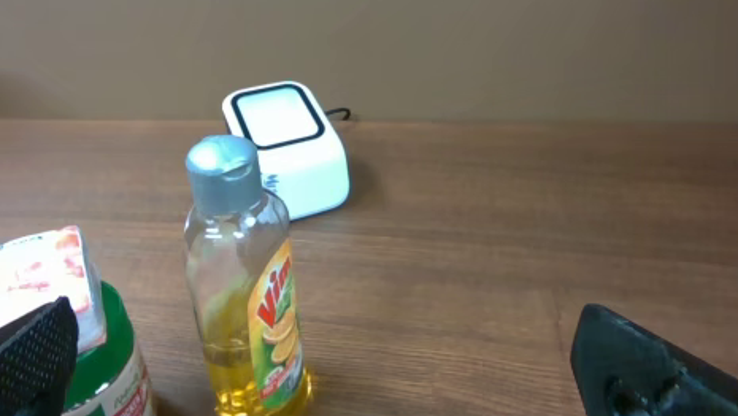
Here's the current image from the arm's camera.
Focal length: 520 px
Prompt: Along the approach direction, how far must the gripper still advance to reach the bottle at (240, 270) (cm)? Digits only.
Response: 11.1

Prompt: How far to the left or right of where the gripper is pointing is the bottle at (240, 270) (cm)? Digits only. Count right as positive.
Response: -3.8

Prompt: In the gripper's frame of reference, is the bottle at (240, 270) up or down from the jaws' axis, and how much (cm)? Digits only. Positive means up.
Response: -7.6

